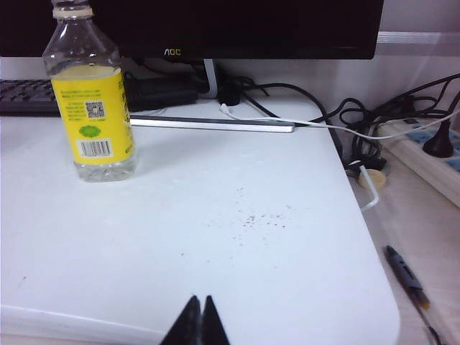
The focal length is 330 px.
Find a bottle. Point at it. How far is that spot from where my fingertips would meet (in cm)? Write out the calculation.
Where the fingertips would meet: pixel (203, 298), depth ≈ 9.6 cm
Bottle: pixel (80, 57), depth ≈ 27.4 cm
Forward = object depth - fingertip depth = 27.4 - 9.6 = 17.8 cm
Right of the fingertips ≈ -11.9 cm
Down from the fingertips ≈ -13.3 cm
Straight-line distance = √(forward² + right² + down²) = √(17.8² + (-11.9)² + (-13.3)²) = 25.2 cm
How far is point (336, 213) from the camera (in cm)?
29.5
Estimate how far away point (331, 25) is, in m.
0.413
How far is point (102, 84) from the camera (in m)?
0.292
